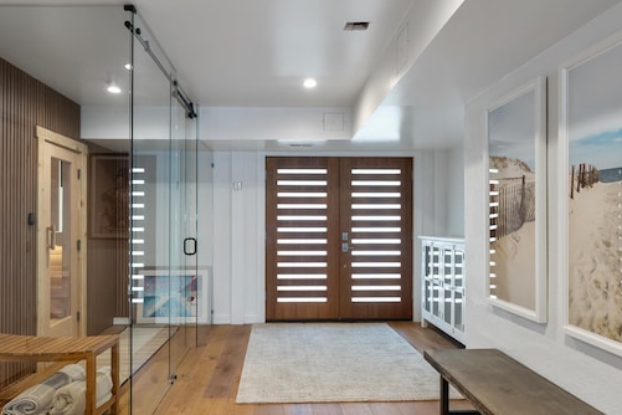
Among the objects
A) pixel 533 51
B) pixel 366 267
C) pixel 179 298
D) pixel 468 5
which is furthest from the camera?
pixel 366 267

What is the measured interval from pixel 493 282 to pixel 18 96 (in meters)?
2.90

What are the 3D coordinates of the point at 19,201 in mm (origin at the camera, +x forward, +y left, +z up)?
(2345, 1621, 31)

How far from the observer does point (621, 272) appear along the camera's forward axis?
1605 millimetres

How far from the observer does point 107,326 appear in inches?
92.2

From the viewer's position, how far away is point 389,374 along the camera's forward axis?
342 centimetres

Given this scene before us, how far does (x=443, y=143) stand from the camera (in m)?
4.95

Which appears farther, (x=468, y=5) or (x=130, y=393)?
(x=130, y=393)

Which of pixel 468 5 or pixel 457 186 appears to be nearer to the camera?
pixel 468 5

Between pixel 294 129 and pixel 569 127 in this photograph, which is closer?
pixel 569 127

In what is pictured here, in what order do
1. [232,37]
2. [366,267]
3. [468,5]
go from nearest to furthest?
[468,5]
[232,37]
[366,267]

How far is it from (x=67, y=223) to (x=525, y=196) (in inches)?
95.7

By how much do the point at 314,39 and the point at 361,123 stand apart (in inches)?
45.6

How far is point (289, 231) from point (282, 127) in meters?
1.39

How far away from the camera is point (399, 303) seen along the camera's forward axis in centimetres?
537

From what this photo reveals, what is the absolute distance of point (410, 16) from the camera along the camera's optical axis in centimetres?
242

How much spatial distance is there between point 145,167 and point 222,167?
8.50 ft

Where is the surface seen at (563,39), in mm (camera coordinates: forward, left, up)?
(1972, -1090, 728)

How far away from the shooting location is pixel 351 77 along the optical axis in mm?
3544

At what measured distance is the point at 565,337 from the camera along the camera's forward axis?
76.5 inches

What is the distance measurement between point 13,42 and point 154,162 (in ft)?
3.22

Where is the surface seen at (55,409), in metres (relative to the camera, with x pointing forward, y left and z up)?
(2.29, 1.41, -1.11)

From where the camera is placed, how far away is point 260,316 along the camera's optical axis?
522 cm
